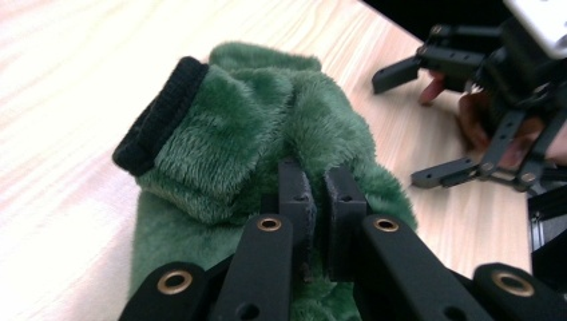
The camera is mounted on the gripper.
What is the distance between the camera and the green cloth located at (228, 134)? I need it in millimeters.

105 mm

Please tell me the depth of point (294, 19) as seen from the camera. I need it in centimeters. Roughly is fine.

28 cm

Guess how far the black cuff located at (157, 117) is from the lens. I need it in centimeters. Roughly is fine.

10 cm

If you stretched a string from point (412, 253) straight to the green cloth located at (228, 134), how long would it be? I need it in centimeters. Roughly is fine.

7 cm

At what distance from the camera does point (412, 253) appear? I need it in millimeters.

61 mm

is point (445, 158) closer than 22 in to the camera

yes

